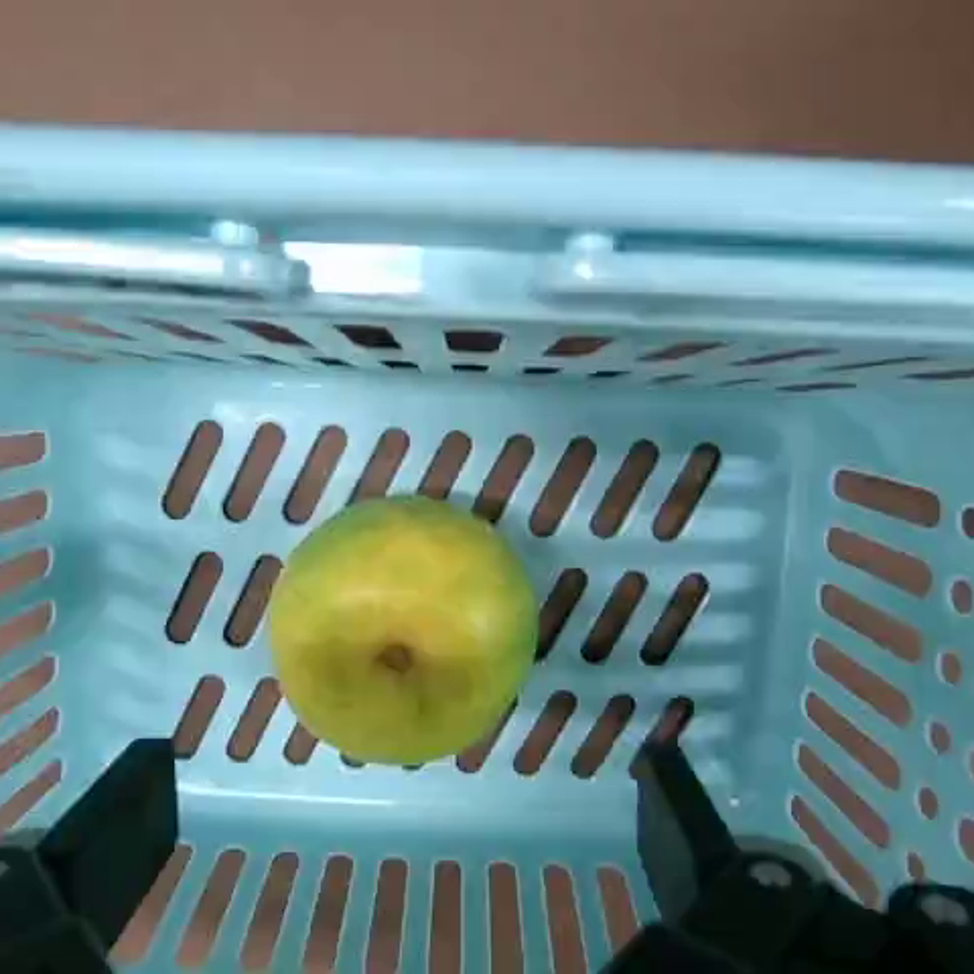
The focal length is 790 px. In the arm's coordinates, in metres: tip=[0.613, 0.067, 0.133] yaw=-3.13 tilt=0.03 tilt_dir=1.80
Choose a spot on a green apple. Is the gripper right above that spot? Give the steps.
Green apple: pixel (406, 628)
Where the gripper would land: (426, 647)
Error right in the image ≈ -0.006 m
Error up in the image ≈ 0.005 m
Image right, in the arm's axes = (cos(yaw), sin(yaw)) = (cos(-3.13), sin(-3.13)) = (-1.000, -0.012)
Image up, in the arm's axes = (-sin(yaw), cos(yaw)) = (0.012, -1.000)
Move = error right · image right + error up · image up = -0.006 · (-1.000, -0.012) + 0.005 · (0.012, -1.000) = (0.006, -0.005) m
Target = tip + move = (0.613, 0.067) + (0.006, -0.005) = (0.619, 0.062) m
Distance to move = √(0.006² + (-0.005)²) = 0.008 m
Lined up (within 0.02 m)? 0.008 < 0.02, so yes
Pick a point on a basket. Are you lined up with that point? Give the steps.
Basket: pixel (613, 171)
Where the gripper would land: (426, 647)
Error right in the image ≈ 0.027 m
Error up in the image ≈ 0.098 m
Image right, in the arm's axes = (cos(yaw), sin(yaw)) = (cos(-3.13), sin(-3.13)) = (-1.000, -0.012)
Image up, in the arm's axes = (-sin(yaw), cos(yaw)) = (0.012, -1.000)
Move = error right · image right + error up · image up = 0.027 · (-1.000, -0.012) + 0.098 · (0.012, -1.000) = (-0.026, -0.098) m
Target = tip + move = (0.613, 0.067) + (-0.026, -0.098) = (0.587, -0.031) m
Distance to move = √((-0.026)² + (-0.098)²) = 0.101 m
Lined up (within 0.02 m)? 0.101 ≥ 0.02, so no
